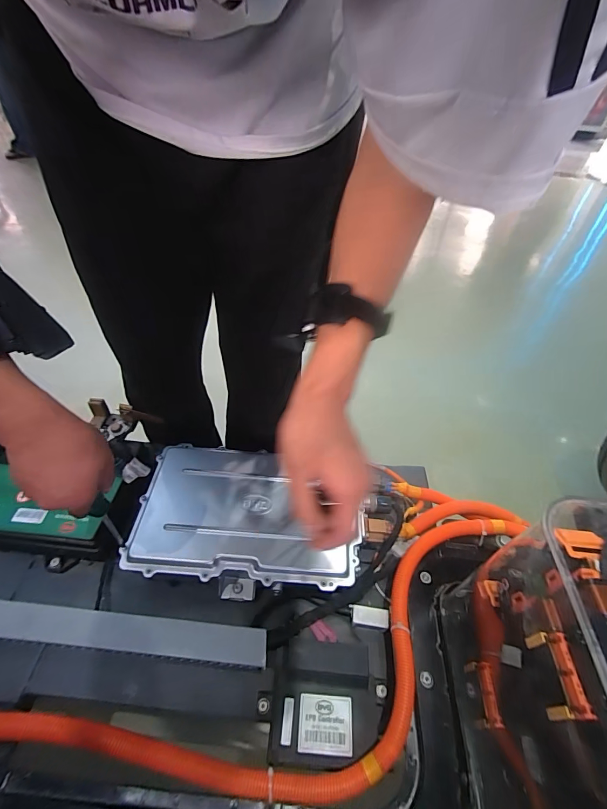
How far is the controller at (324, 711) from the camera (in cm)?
43.4
